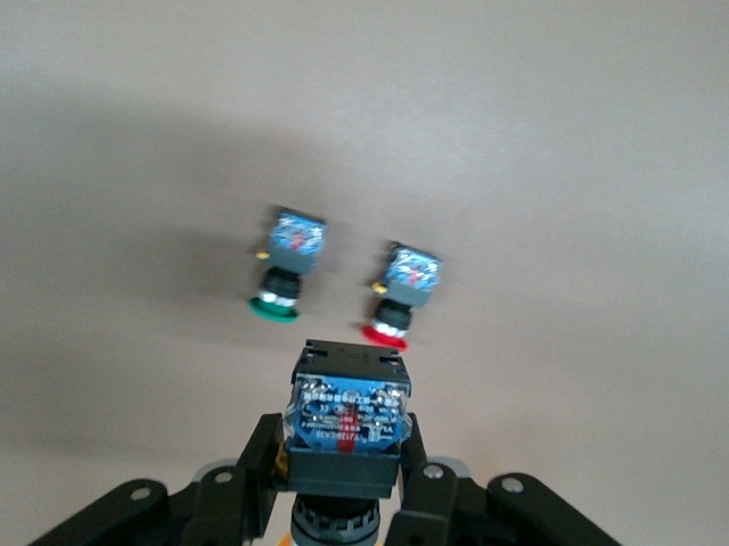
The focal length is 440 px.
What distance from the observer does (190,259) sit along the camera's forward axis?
0.33 meters

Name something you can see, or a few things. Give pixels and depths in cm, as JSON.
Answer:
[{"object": "red-capped button", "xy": [400, 294], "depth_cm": 32.7}, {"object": "yellow button", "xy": [344, 416], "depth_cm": 13.4}]

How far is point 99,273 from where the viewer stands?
32.7 centimetres

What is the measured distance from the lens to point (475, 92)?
0.32m

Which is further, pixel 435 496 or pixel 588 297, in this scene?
pixel 588 297

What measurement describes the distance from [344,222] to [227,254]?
0.301ft

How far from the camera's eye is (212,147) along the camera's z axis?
310 millimetres

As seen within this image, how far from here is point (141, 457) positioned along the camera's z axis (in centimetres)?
37.6

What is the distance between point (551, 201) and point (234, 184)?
0.24 m

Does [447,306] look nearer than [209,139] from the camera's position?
No

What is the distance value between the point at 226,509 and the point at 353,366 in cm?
5.6

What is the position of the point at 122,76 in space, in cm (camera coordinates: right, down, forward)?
(-16.3, -13.2, 29.1)

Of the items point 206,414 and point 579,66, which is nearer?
point 579,66

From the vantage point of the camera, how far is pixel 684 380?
16.13 inches

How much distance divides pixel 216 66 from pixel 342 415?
10.29 inches

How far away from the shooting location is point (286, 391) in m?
0.37

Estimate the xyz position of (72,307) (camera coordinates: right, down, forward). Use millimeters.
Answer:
(-225, 25, 333)

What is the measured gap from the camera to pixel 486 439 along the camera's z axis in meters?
0.41
